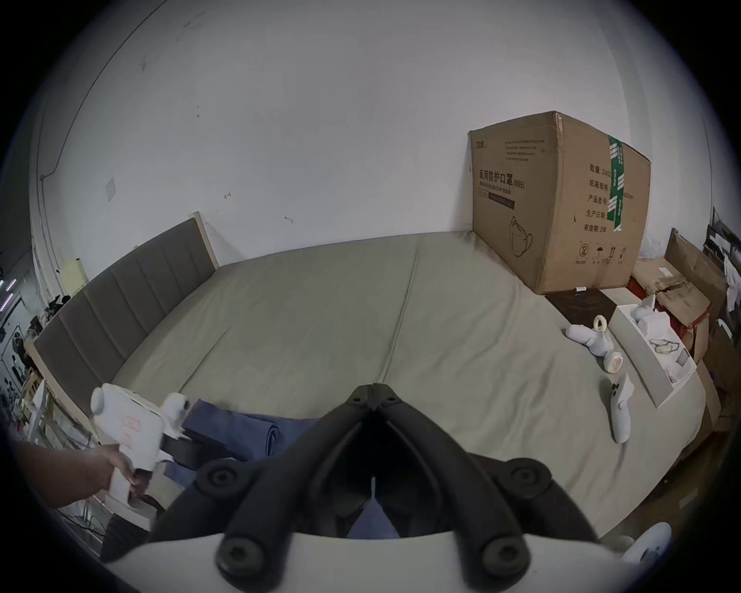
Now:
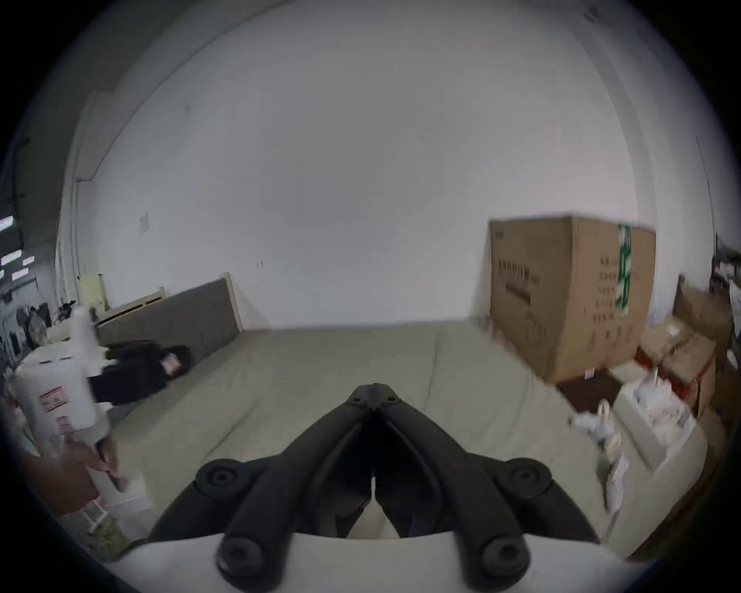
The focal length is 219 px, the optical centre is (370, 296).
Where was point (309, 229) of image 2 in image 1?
[275, 150]
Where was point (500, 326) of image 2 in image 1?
[483, 237]
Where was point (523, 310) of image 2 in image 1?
[507, 218]
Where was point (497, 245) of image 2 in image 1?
[478, 155]
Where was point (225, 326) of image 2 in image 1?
[200, 266]
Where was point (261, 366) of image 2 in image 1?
[235, 295]
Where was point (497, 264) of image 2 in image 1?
[478, 175]
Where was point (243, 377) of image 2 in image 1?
[217, 309]
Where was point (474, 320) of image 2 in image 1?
[455, 232]
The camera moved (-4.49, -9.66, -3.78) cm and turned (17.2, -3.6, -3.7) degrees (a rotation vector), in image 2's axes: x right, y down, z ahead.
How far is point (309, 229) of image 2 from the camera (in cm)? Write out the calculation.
Same point in image 1: (275, 150)
Lens distortion: too large to triangulate
Estimated depth ~ 108.5 cm
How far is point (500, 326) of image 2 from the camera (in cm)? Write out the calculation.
Same point in image 1: (483, 237)
Lens distortion: too large to triangulate
Estimated depth ~ 92.0 cm
